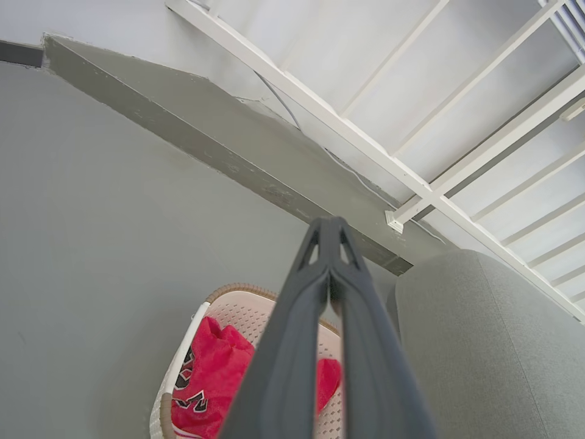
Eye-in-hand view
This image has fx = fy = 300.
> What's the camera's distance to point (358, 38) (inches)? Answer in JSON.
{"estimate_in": 33.2}
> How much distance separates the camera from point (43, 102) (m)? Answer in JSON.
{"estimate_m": 0.582}
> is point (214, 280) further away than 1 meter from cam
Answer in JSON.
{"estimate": false}
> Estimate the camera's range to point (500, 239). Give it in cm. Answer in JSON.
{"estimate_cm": 108.0}
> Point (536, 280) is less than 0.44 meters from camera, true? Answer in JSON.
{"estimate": false}
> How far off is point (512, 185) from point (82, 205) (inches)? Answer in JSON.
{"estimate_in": 49.9}
